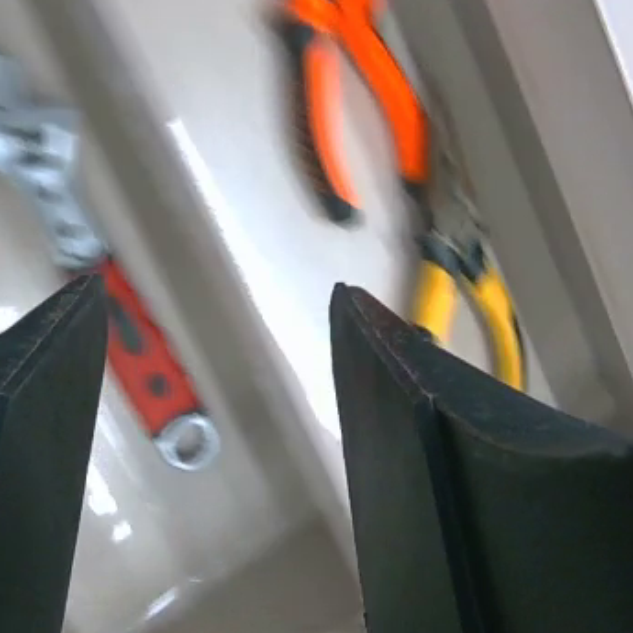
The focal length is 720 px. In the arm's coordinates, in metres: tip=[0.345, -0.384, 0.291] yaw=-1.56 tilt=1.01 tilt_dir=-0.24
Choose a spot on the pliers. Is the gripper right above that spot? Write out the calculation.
Pliers: pixel (329, 8)
Spot straight below the gripper: (41, 274)
Offset right in the image ≈ 0.087 m
Offset up in the image ≈ 0.109 m
Image right, in the arm's axes = (cos(yaw), sin(yaw)) = (cos(-1.56), sin(-1.56)) = (0.011, -1.000)
Image up, in the arm's axes = (-sin(yaw), cos(yaw)) = (1.000, 0.011)
Move = offset right × image right + offset up × image up = 0.087 × (0.011, -1.000) + 0.109 × (1.000, 0.011) = (0.110, -0.086) m
Target = tip + move = (0.345, -0.384) + (0.110, -0.086) = (0.455, -0.470) m
Distance to move = √(0.110² + (-0.086)²) = 0.140 m
Lined up (within 0.02 m)? 0.140 ≥ 0.02, so no
